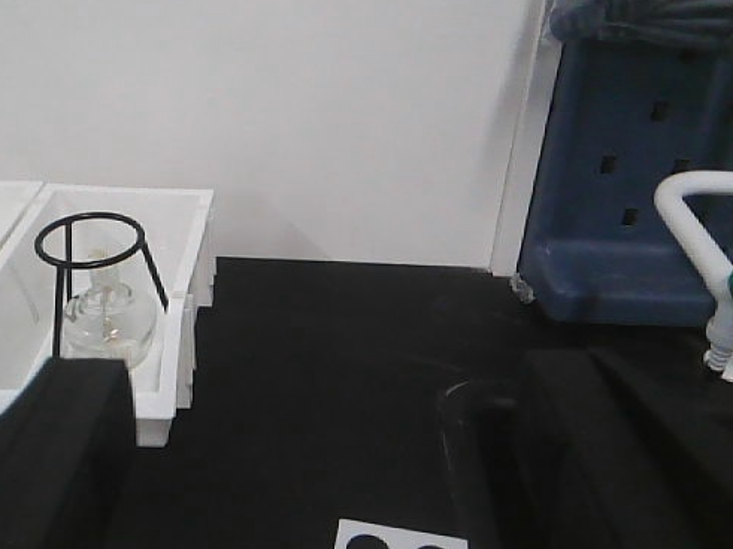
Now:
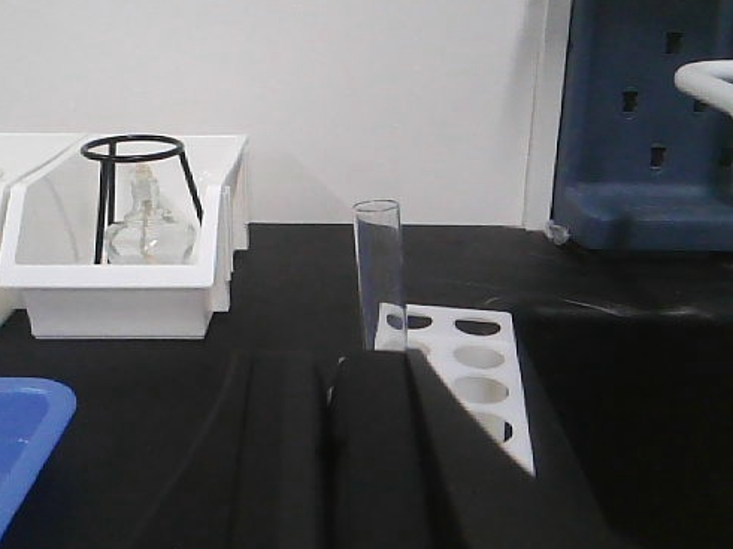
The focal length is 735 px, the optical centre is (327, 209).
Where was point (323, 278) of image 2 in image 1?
[288, 350]
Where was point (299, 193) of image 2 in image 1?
[266, 229]
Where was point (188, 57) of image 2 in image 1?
[151, 95]
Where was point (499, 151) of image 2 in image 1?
[472, 199]
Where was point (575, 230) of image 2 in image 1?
[541, 295]
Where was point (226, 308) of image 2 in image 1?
[188, 404]
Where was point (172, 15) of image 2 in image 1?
[132, 52]
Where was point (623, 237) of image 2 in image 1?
[586, 314]
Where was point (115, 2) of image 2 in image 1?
[70, 35]
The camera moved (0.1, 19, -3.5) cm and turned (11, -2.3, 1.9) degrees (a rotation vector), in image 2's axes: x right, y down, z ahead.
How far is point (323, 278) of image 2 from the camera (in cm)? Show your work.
In image 1: (288, 350)
Lens distortion: small
Without the rotation = (288, 350) rotated by (-11, 2.3, -1.9) degrees = (324, 504)
Shift in y = 504 − 278 = 226 px
Pixels from centre = 504 − 209 = 295 px
Depth = (focal length × move down − pixels from centre × move ahead) ÷ shift = (735 × 19 − 295 × (-3.5)) ÷ 226 = (13965 − (-1032.5)) ÷ 226 = 14997.5 ÷ 226 = 66.4 cm
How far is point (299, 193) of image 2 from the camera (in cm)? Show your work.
In image 1: (266, 229)
Lens distortion: small
Without the rotation = (266, 229) rotated by (-11, 2.3, -1.9) degrees = (298, 374)
Shift in y = 374 − 193 = 181 px
Pixels from centre = 374 − 209 = 165 px
Depth = (focal length × move down − pixels from centre × move ahead) ÷ shift = (735 × 19 − 165 × (-3.5)) ÷ 181 = (13965 − (-577.5)) ÷ 181 = 14542.5 ÷ 181 = 80.3 cm
